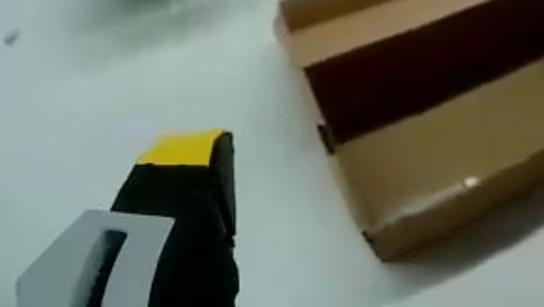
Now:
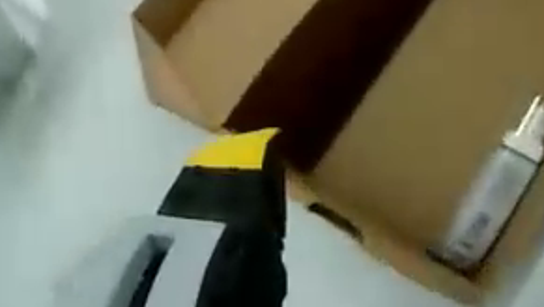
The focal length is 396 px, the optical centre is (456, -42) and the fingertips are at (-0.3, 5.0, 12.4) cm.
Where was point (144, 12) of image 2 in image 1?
[289, 3]
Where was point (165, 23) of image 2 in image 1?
[299, 17]
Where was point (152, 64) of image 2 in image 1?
[278, 38]
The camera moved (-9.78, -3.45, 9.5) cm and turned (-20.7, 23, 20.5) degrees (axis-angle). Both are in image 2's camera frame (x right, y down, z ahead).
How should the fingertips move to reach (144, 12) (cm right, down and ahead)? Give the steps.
Match in image 1: (289, 3)
Lens distortion: too large to triangulate
Depth ≈ 23.7 cm
Right of the camera ≈ -24.4 cm
Down from the camera ≈ 4.2 cm
Offset = (right, down, depth) − fingertips = (-24.4, 4.2, 23.7) − (-0.3, 5.0, 12.4) = (-24.1, -0.8, 11.3) cm
Between the fingers? no
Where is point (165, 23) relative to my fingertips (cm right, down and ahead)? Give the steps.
Match in image 1: (299, 17)
Lens distortion: too large to triangulate
Depth ≈ 25.1 cm
Right of the camera ≈ -23.3 cm
Down from the camera ≈ 5.2 cm
Offset = (right, down, depth) − fingertips = (-23.3, 5.2, 25.1) − (-0.3, 5.0, 12.4) = (-23.0, 0.2, 12.7) cm
Between the fingers? no
